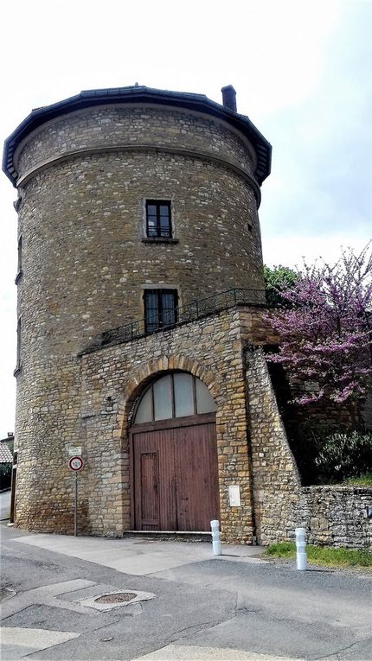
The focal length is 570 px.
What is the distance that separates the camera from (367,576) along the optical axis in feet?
26.7

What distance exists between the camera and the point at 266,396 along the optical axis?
12.1m

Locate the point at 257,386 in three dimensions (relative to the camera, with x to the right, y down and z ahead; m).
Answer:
(1.55, 1.22, 12.30)

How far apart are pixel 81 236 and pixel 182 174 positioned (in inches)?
155

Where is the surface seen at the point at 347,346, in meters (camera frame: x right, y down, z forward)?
(3.46, 0.35, 12.17)

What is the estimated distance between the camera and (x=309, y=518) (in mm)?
10305

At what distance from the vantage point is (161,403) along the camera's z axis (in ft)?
48.2

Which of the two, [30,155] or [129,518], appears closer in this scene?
[129,518]

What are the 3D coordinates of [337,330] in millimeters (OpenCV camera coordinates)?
(3443, 0, 12875)

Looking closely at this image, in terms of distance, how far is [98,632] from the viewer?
20.6 feet

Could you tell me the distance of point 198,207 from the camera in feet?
61.4

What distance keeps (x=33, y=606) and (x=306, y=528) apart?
503 centimetres

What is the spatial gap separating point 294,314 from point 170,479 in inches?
200

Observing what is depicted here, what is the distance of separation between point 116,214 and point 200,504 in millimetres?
9530

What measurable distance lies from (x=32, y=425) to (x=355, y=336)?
423 inches

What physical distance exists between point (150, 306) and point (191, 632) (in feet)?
40.5

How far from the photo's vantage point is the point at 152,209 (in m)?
18.5

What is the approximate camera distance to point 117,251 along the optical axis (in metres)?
17.8

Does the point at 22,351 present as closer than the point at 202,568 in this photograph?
No

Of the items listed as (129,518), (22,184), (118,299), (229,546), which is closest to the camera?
(229,546)

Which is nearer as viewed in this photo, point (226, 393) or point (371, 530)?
point (371, 530)

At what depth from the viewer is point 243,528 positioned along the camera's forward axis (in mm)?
11984

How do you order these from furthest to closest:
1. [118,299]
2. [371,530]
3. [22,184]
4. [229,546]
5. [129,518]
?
[22,184]
[118,299]
[129,518]
[229,546]
[371,530]
